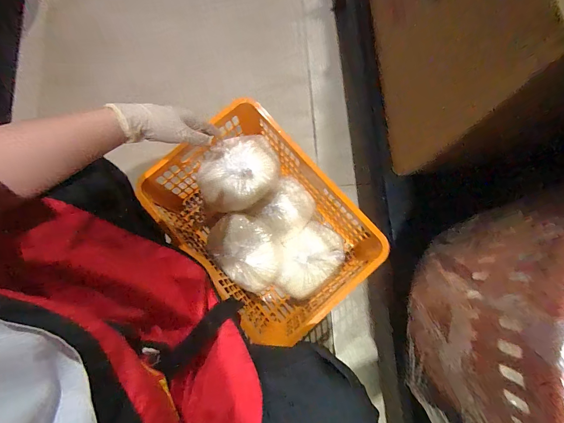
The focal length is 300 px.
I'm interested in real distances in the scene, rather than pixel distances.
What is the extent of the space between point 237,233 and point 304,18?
2.286ft

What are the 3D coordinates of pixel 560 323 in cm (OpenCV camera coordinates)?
(21.5, 8.6, 22.6)

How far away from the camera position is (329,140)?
0.896m

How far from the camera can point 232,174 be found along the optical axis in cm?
66.5

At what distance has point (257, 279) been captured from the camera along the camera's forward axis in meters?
0.694

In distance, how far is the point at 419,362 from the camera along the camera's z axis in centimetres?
47.5

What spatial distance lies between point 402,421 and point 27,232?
0.788 meters

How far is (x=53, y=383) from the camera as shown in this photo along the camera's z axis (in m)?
0.210

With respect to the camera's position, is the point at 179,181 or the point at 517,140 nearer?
the point at 517,140

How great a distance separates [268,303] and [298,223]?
0.221 metres

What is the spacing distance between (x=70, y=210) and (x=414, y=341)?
1.871 ft

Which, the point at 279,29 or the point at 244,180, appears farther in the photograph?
the point at 279,29

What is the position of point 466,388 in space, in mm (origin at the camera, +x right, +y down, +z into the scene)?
(223, 213, 353)

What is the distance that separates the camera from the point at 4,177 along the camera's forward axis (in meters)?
0.346

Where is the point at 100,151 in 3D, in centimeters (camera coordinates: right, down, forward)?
(-24.7, -8.1, 40.8)

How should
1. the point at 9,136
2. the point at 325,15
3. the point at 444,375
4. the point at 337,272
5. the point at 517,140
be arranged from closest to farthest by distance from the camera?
1. the point at 9,136
2. the point at 444,375
3. the point at 517,140
4. the point at 337,272
5. the point at 325,15

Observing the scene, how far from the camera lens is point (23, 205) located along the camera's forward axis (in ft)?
1.200

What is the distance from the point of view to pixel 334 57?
2.865 feet

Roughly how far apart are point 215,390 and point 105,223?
280mm

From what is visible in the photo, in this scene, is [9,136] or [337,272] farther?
[337,272]

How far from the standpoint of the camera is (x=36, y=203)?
375mm

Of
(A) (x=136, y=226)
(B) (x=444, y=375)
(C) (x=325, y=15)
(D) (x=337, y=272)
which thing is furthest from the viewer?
(C) (x=325, y=15)
